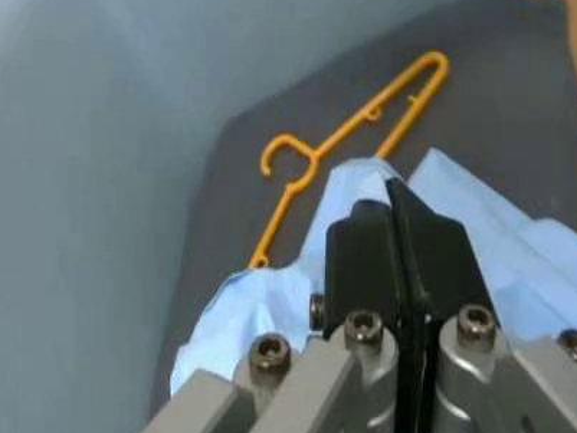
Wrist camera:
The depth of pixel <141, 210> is 716 millimetres.
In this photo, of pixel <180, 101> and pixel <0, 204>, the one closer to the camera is pixel <0, 204>.
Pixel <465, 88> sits 604 millimetres from the camera.
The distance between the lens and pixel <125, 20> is 766 millimetres.
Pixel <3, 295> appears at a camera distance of 540 millimetres.
